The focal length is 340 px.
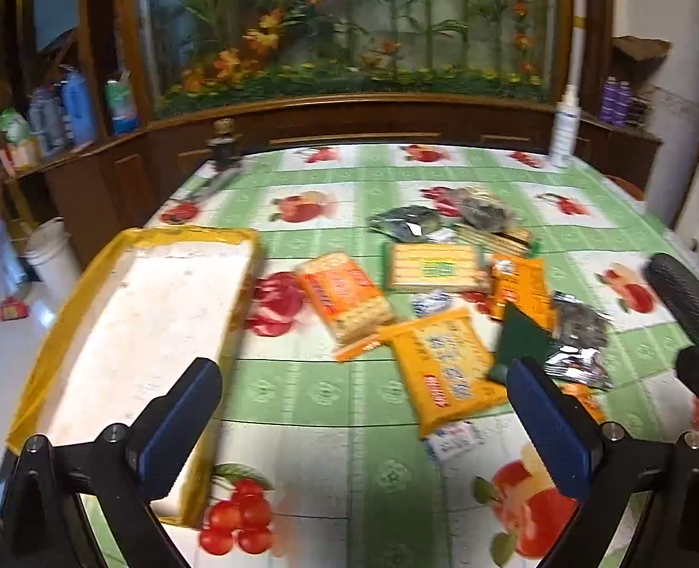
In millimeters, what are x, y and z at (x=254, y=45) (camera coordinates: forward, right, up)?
(1001, -369, 885)

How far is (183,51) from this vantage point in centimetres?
101.8

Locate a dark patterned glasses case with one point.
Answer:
(686, 305)

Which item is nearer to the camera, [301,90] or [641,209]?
[641,209]

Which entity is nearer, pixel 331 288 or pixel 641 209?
pixel 331 288

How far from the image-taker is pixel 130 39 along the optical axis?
0.87m

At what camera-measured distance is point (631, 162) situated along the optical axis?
1.07 m

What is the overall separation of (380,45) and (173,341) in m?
1.27

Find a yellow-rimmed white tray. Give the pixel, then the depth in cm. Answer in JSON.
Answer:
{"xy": [78, 340], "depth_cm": 25.9}

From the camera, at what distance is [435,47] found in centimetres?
106.9

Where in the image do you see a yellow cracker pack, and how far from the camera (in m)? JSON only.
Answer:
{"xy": [448, 370], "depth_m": 0.231}

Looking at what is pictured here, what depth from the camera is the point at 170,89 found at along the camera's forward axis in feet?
3.66

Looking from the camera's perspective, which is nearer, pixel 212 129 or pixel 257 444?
pixel 257 444

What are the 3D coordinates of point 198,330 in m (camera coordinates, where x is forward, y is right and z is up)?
(0.292, -0.141, -0.045)

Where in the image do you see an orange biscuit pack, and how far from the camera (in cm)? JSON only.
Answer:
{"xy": [344, 300], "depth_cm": 29.0}

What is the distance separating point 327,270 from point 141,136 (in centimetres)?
133.9

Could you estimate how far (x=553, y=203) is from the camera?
1.455 ft

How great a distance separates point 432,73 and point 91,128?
152.8 cm

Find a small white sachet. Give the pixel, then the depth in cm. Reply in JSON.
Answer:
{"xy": [452, 439], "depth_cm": 19.6}

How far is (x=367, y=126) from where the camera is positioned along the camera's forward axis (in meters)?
1.20

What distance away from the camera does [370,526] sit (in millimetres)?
168

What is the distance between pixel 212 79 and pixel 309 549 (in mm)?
1437
